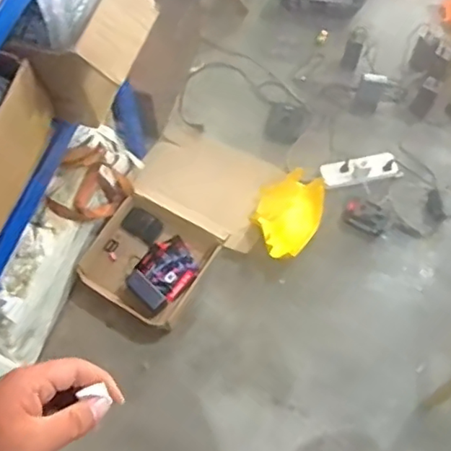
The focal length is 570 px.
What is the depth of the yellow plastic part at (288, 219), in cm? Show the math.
Edges: (291, 171), (291, 257)
Real span ≈ 23.4 cm
Span in the image = 257 - 171 = 86 px
Depth = focal length * real span / span in the image = 570 * 23.4 / 86 = 155.1 cm
